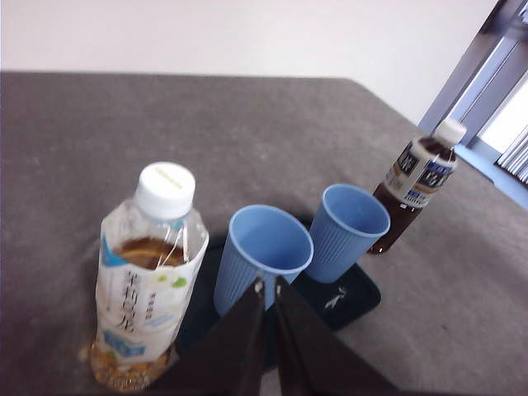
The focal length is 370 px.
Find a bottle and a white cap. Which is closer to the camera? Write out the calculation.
Bottle: pixel (422, 168), depth ≈ 45.2 cm
White cap: pixel (163, 194), depth ≈ 20.2 cm
Depths: 20.2 < 45.2
Answer: white cap
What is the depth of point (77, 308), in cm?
35.0
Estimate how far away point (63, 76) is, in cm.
62.4
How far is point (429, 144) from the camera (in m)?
0.45
